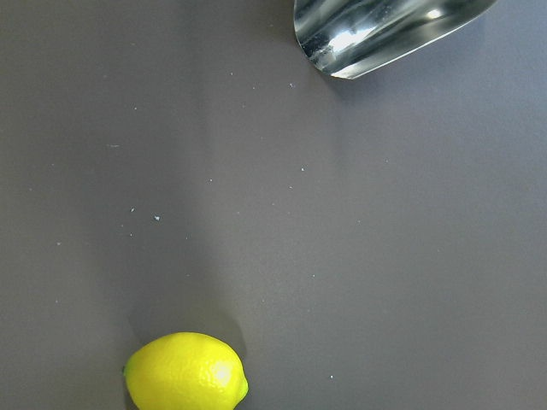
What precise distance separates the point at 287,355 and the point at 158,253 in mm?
136

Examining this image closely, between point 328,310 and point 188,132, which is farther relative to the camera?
point 328,310

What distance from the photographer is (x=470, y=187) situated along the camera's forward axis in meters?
0.306

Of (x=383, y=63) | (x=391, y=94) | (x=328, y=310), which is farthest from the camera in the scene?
(x=328, y=310)

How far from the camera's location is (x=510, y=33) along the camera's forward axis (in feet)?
0.934

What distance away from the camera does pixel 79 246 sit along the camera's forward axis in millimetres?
308

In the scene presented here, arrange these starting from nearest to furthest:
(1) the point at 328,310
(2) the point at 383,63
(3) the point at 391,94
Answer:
(2) the point at 383,63 → (3) the point at 391,94 → (1) the point at 328,310

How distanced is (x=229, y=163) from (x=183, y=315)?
0.130 meters

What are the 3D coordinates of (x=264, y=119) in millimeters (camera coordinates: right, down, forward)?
(-7, -63, 292)

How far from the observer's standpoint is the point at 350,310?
0.324 m

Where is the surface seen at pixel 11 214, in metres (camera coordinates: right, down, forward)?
(-0.201, 0.008, 0.302)

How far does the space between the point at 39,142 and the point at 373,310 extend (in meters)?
0.289

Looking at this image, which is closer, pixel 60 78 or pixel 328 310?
pixel 60 78

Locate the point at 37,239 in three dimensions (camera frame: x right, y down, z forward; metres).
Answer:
(-0.184, 0.028, 0.306)

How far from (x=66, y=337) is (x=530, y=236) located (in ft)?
1.260

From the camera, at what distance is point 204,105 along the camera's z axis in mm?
289

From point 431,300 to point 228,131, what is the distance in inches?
8.35

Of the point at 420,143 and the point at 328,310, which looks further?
the point at 328,310

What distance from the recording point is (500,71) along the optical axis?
290 millimetres

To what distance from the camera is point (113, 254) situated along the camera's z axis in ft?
1.018

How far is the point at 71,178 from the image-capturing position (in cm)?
29.8

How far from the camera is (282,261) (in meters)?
0.314

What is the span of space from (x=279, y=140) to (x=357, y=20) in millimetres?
96
